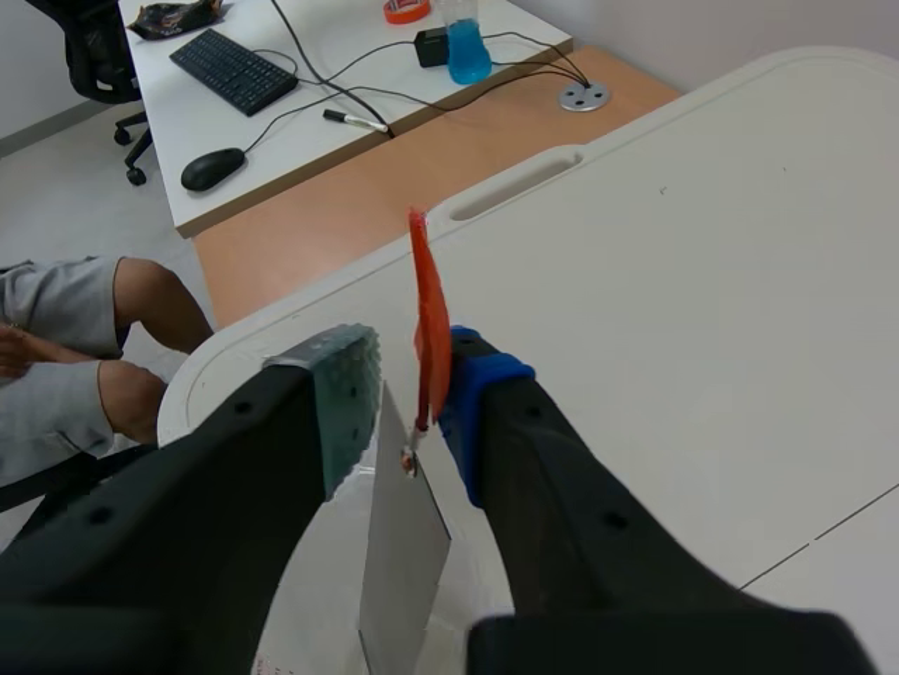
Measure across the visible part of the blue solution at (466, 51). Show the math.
Real span: about 5.6 cm
Edge pixels: (449, 57), (483, 46)
Apparent span = sqrt((483 - 449)^2 + (57 - 46)^2) = 36 px
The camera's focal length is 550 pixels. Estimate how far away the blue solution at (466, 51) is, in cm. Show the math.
Depth = focal length * real span / apparent span = 550 * 5.6 / 36 = 85.6 cm
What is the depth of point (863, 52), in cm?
38.5
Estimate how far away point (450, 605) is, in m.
0.232
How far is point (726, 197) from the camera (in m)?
0.334
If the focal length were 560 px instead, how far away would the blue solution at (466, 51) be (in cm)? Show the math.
Depth = focal length * real span / apparent span = 560 * 5.6 / 36 = 87.1 cm
